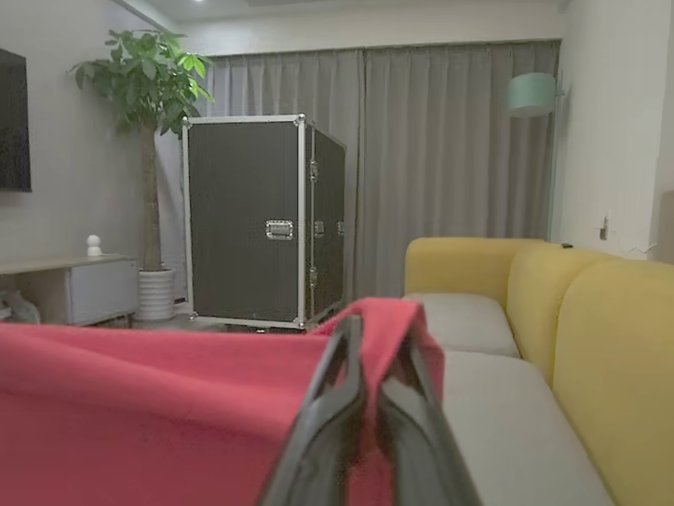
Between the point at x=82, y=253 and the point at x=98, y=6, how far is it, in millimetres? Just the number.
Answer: 1556
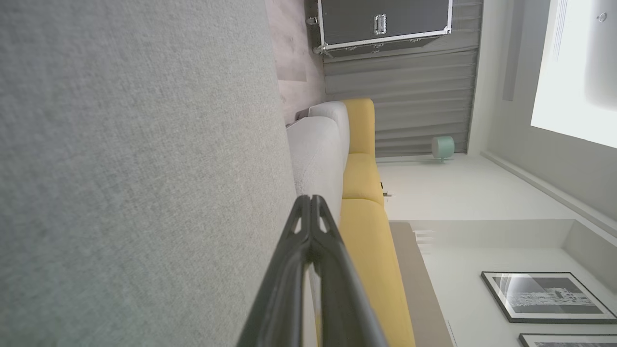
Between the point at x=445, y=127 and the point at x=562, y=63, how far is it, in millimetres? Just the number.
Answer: 1395
